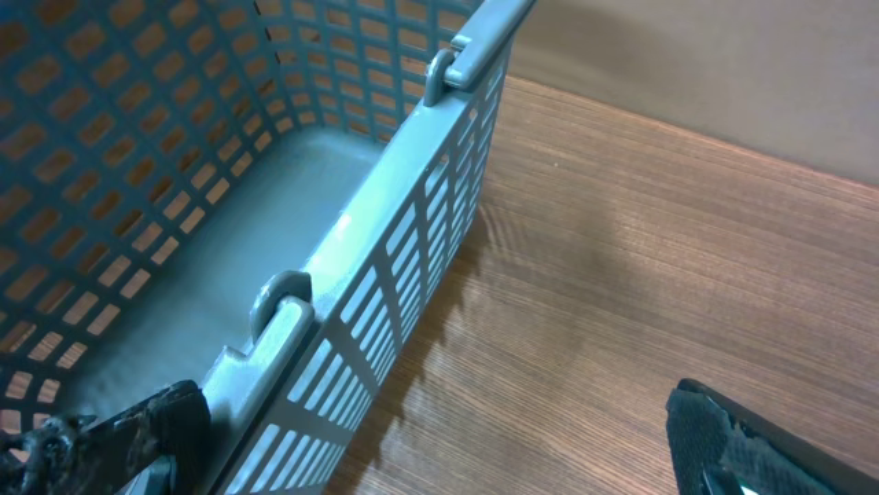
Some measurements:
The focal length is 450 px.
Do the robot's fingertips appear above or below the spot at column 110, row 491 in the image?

above

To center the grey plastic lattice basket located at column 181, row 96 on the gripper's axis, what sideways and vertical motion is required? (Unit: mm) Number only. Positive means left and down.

[213, -24]

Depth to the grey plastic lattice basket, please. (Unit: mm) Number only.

363

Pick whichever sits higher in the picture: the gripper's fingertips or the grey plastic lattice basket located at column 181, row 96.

the grey plastic lattice basket located at column 181, row 96

